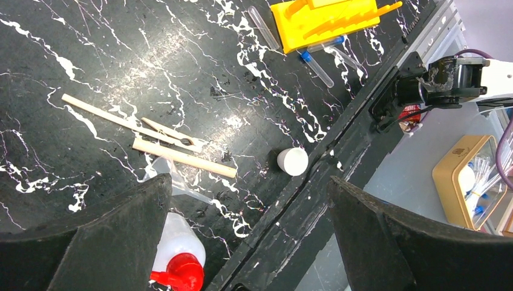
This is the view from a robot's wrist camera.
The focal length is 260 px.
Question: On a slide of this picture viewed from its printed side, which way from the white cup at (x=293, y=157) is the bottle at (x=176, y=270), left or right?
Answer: Left.

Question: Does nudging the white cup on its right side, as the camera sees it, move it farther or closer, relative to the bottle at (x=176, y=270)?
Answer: Closer.

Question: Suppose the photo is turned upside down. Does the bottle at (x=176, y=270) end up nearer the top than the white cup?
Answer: Yes.

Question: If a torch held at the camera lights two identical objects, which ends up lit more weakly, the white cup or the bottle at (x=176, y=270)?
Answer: The white cup.

